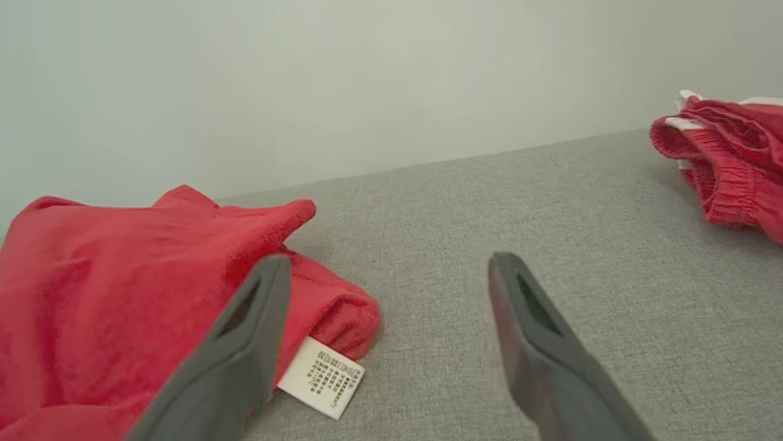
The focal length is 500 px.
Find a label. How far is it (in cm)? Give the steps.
Location: (322, 377)
Edge pixels: (292, 361), (352, 395)
Apparent size = sqrt((352 - 292)**2 + (395 - 361)**2) = 69 px
Actual size ~ 3.1 cm
Depth = focal length * actual size / apparent size = 500 * 3.1 / 69 = 22.5 cm
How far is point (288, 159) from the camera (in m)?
0.648
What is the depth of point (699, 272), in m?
0.263
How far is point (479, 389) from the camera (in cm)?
22.1
